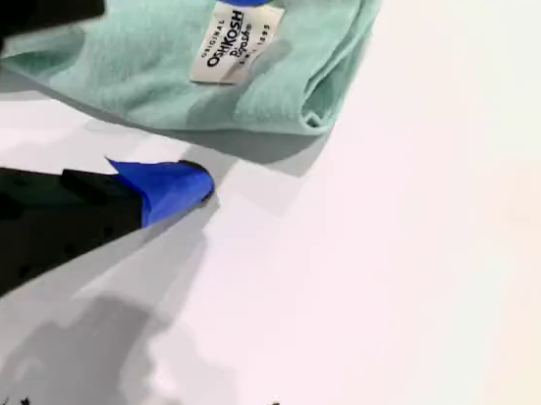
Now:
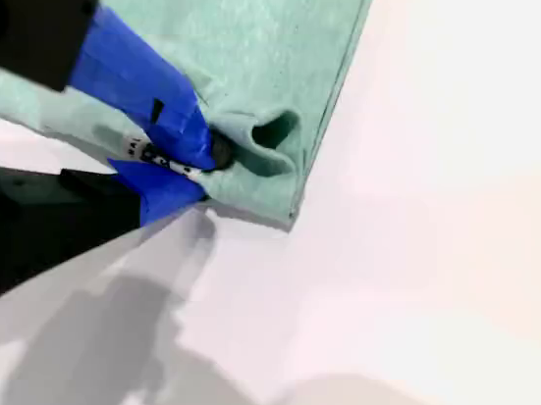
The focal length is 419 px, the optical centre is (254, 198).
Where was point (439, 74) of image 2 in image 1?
out of view
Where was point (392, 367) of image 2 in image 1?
out of view
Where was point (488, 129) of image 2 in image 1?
out of view
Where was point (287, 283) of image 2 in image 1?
out of view
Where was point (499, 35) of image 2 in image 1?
out of view
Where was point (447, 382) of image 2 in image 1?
out of view
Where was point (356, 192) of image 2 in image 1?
out of view
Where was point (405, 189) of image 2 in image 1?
out of view
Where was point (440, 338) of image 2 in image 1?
out of view
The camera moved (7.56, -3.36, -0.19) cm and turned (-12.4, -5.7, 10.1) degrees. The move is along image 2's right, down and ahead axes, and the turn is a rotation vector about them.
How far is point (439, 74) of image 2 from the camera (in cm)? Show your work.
Match in image 1: out of view, so can't triangulate
Depth by eye ≈ 9.0 cm
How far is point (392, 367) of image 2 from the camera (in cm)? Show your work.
Match in image 1: out of view, so can't triangulate
Depth by eye ≈ 8.0 cm
